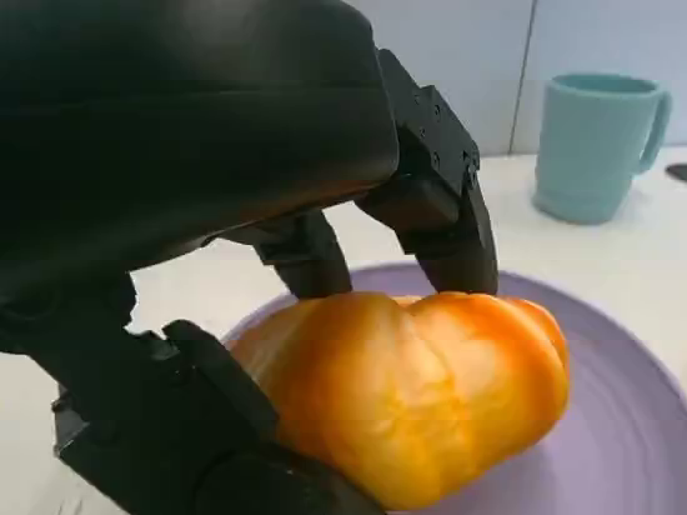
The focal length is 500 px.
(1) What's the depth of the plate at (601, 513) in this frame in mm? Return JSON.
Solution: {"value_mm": 183}
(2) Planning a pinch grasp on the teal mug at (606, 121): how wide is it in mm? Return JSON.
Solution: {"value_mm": 89}
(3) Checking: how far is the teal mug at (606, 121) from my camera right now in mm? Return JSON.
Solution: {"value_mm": 325}
